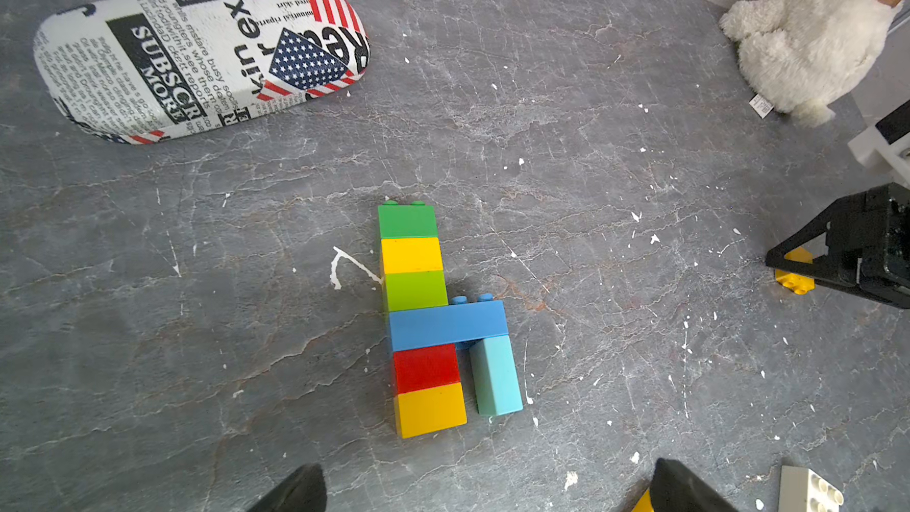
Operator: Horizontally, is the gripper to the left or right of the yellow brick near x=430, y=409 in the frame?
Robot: right
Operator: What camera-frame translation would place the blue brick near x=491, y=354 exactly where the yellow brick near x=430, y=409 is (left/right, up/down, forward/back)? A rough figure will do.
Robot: left by 3 centimetres, down by 2 centimetres, back by 2 centimetres
